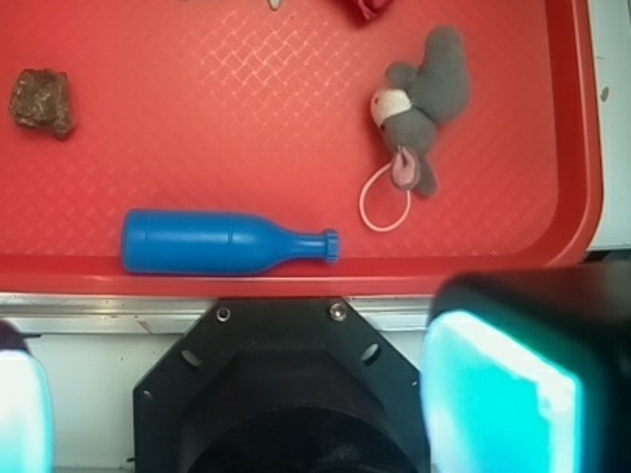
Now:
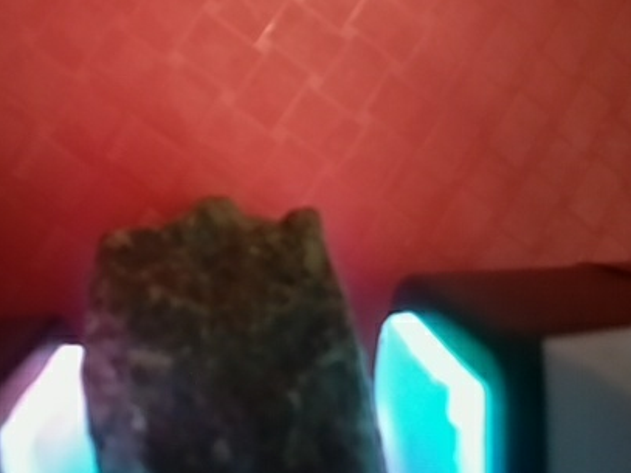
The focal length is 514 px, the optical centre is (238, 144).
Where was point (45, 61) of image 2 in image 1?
[29, 38]
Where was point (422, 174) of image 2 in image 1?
[112, 80]
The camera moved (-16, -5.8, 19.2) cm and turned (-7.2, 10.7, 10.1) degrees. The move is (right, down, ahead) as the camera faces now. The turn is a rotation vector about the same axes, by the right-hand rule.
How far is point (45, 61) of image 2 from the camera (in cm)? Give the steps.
Match in image 1: (29, 38)
Lens distortion: small
With the camera's turn undone = (29, 38) rotated by (7.2, -10.7, -10.1) degrees = (-127, 7)
Parallax in x = -127 - 45 = -172 px
Pixels from centre = -127 - 238 = -365 px
Depth = (focal length * move right - pixels from centre * move ahead) / parallax = (514 * (-16) - (-365) * 19.2) / (-172) = (-8224 - (-7008)) / (-172) = -1216 / (-172) = 7.1 cm
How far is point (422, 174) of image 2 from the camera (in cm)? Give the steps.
Match in image 1: (112, 80)
Lens distortion: small
With the camera's turn undone = (112, 80) rotated by (7.2, -10.7, -10.1) degrees = (-16, 41)
Parallax in x = -16 - 422 = -438 px
Pixels from centre = -16 - 238 = -254 px
Depth = (focal length * move right - pixels from centre * move ahead) / parallax = (514 * (-16) - (-254) * 19.2) / (-438) = (-8224 - (-4876.8)) / (-438) = -3347.2 / (-438) = 7.6 cm
